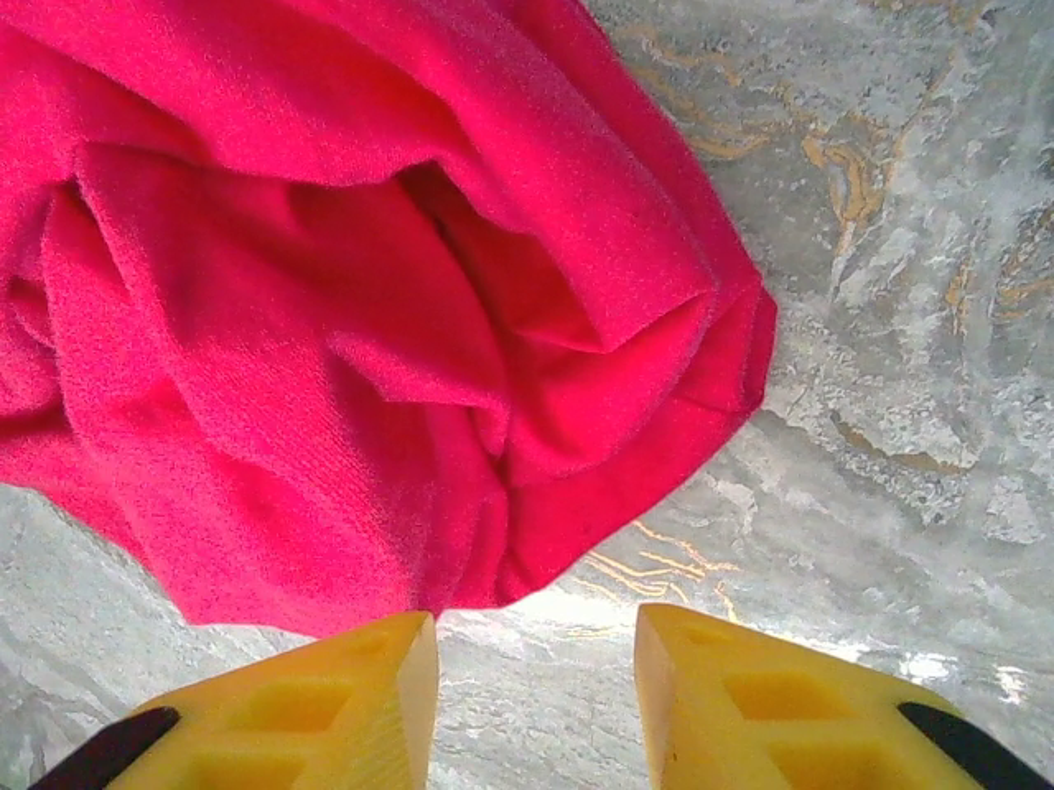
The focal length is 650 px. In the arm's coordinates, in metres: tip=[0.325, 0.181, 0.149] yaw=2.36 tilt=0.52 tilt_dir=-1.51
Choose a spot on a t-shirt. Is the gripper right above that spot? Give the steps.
T-shirt: pixel (331, 329)
Where the gripper would land: (680, 471)
Gap right in the image ≈ -0.048 m
Gap up in the image ≈ 0.045 m
Image right, in the arm's axes = (cos(yaw), sin(yaw)) = (cos(2.36), sin(2.36)) = (-0.710, 0.704)
Image up, in the arm's axes = (-sin(yaw), cos(yaw)) = (-0.704, -0.710)
Move = gap right · image right + gap up · image up = -0.048 · (-0.710, 0.704) + 0.045 · (-0.704, -0.710) = (0.002, -0.066) m
Target = tip + move = (0.325, 0.181) + (0.002, -0.066) = (0.327, 0.115) m
Distance to move = √(0.002² + (-0.066)²) = 0.066 m
Lined up (within 0.02 m)? 0.066 ≥ 0.02, so no
